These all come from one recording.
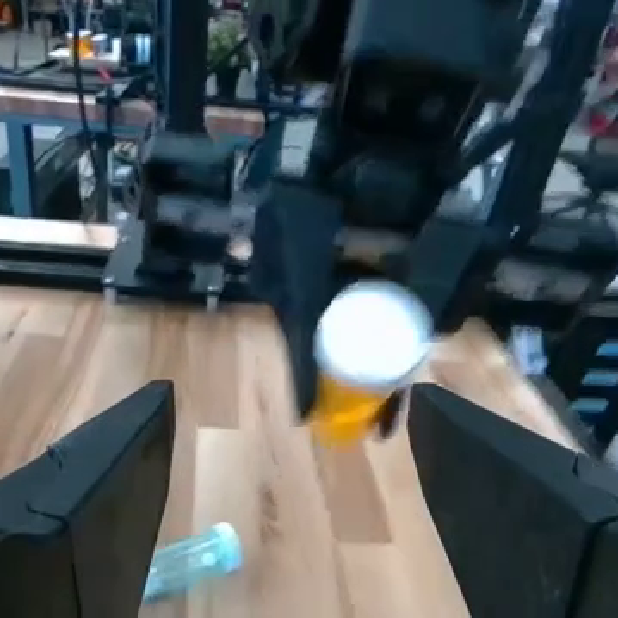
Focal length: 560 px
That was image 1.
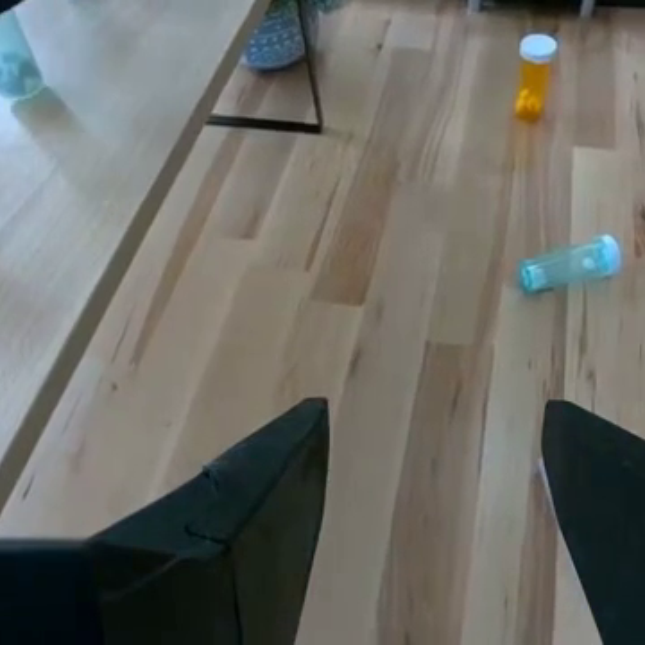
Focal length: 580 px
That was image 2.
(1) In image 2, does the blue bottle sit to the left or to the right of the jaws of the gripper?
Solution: Right.
